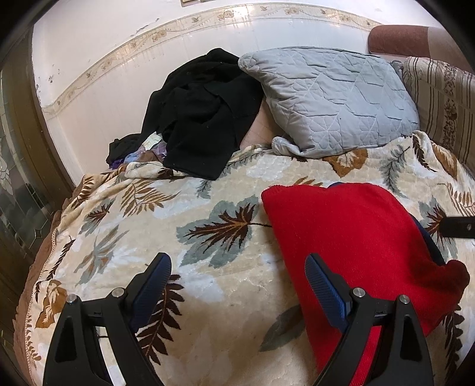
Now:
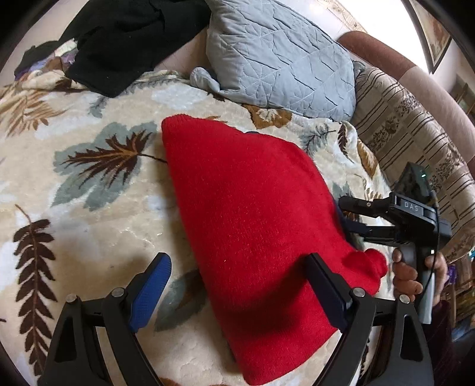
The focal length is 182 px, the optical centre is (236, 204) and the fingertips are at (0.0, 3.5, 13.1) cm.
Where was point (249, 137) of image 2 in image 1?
[329, 193]
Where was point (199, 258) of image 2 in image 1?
[299, 293]
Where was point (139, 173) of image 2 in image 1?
[251, 238]
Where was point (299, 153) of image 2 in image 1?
[374, 191]
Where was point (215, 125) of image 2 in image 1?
[303, 189]
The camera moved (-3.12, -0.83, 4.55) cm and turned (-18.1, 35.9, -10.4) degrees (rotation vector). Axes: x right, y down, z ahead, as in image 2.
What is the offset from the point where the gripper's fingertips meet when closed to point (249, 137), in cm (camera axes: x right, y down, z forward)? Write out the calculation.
In image 1: (329, 193)
Lens distortion: too large to triangulate
Depth ≈ 16.7 cm
Right of the camera ≈ 1.2 cm
Down from the camera ≈ -6.5 cm
From the fingertips = (right, down, depth) − fingertips = (1.2, -6.5, 16.7) − (0.0, 3.5, 13.1) = (1.2, -10.0, 3.6) cm
Between the fingers? no
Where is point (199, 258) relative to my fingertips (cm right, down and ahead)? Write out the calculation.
In image 1: (299, 293)
Lens distortion: too large to triangulate
Depth ≈ 12.6 cm
Right of the camera ≈ -2.7 cm
Down from the camera ≈ 3.9 cm
From the fingertips = (right, down, depth) − fingertips = (-2.7, 3.9, 12.6) − (0.0, 3.5, 13.1) = (-2.7, 0.4, -0.5) cm
Between the fingers? maybe
